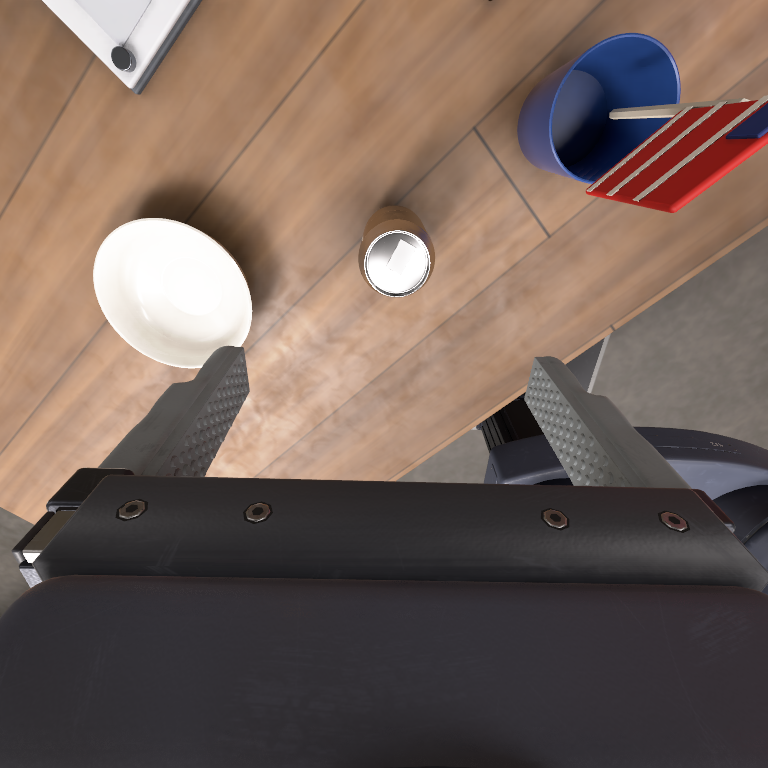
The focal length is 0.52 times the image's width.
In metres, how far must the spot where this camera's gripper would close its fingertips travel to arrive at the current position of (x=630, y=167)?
0.166

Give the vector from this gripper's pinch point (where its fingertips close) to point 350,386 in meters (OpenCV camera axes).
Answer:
(-0.043, 0.007, 0.347)

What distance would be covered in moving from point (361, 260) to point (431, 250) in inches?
2.18

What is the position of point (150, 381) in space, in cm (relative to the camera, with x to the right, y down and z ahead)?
(-28.6, -0.3, 50.7)

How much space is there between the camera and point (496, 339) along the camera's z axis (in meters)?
0.480

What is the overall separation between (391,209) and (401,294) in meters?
0.093

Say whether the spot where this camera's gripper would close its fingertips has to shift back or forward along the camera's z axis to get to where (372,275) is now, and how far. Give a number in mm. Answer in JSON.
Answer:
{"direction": "forward", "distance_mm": 162}

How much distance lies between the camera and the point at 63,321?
46.9 centimetres

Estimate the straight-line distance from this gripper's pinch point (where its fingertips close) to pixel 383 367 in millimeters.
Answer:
334

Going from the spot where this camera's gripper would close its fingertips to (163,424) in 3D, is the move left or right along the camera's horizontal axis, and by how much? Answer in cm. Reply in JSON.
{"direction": "left", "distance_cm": 6.1}

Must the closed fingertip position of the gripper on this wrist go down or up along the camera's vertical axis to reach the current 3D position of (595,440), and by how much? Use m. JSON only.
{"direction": "down", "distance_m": 0.020}

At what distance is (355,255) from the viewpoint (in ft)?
1.420

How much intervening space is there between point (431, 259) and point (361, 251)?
5.5 centimetres

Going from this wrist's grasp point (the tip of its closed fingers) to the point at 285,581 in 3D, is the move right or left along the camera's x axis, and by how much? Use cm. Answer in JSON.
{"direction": "left", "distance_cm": 1.6}

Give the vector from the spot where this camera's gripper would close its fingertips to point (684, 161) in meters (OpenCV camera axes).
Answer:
(0.124, -0.089, 0.010)

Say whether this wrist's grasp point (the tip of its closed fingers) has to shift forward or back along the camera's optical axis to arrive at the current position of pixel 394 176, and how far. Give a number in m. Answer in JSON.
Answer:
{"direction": "forward", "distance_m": 0.233}

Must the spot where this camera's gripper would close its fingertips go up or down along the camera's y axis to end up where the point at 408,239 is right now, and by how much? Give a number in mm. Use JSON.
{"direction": "up", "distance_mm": 105}

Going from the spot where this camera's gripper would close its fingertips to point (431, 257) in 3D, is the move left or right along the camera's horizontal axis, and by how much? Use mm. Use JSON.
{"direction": "right", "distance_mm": 35}

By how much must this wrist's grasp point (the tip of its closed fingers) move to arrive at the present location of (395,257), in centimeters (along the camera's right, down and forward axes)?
(0.7, -9.3, 15.4)

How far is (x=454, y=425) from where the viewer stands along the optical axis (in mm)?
539
